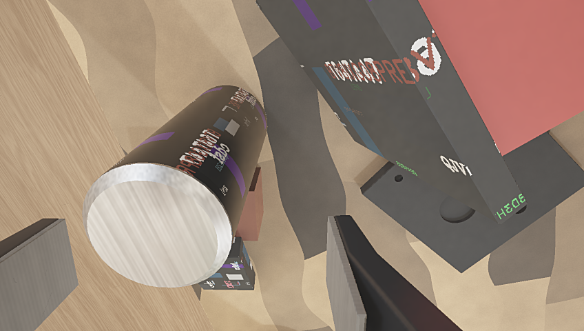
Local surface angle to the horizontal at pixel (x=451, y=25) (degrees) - 0 degrees
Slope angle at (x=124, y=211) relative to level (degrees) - 0 degrees
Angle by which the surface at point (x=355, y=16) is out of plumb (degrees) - 15 degrees
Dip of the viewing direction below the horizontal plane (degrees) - 65 degrees
